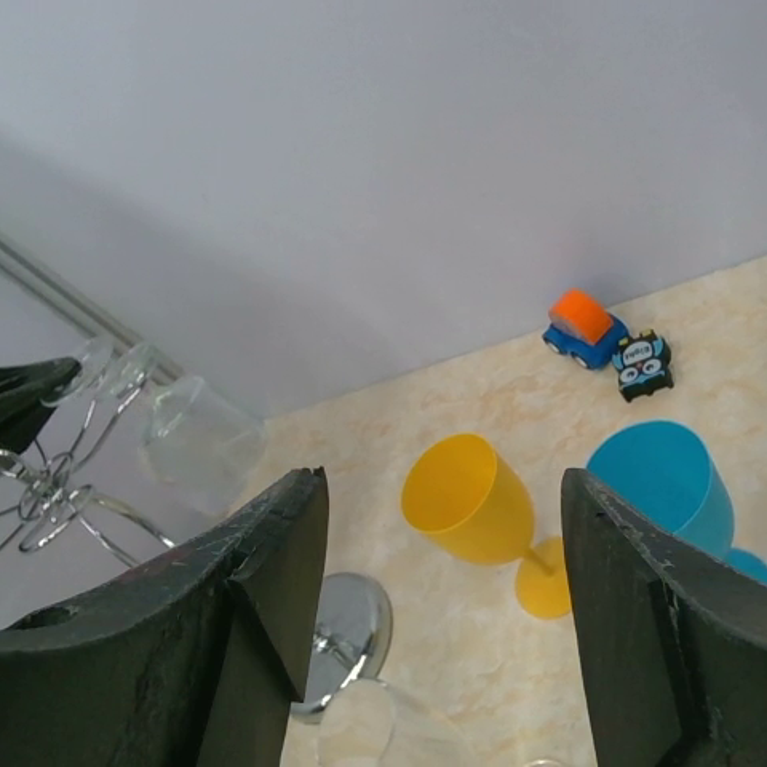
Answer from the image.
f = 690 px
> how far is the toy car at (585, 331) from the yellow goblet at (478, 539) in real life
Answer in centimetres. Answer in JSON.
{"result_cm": 28.2}
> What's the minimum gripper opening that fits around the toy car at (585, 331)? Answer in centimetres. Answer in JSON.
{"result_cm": 7.5}
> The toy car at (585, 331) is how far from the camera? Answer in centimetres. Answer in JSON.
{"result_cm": 68.7}
